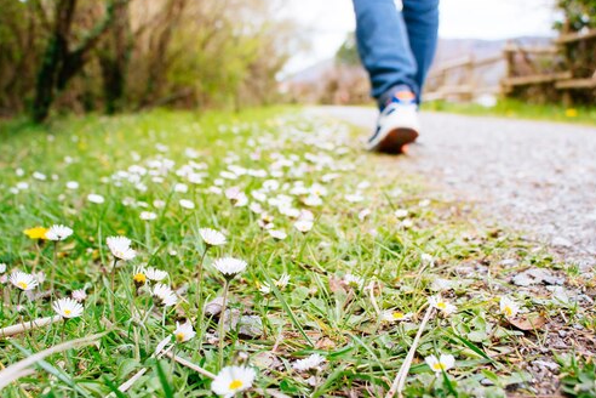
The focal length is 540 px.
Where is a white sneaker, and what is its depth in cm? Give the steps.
Location: (396, 125)
Opposite edges: (382, 152), (412, 94)
Size in the image = sqrt((412 - 382)^2 + (152 - 94)^2) = 65 px
True size: about 21.0 cm
Depth = focal length * true size / size in the image = 540 * 21.0 / 65 = 174.5 cm
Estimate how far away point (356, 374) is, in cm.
79.2
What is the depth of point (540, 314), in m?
0.87
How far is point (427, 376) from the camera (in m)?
0.79
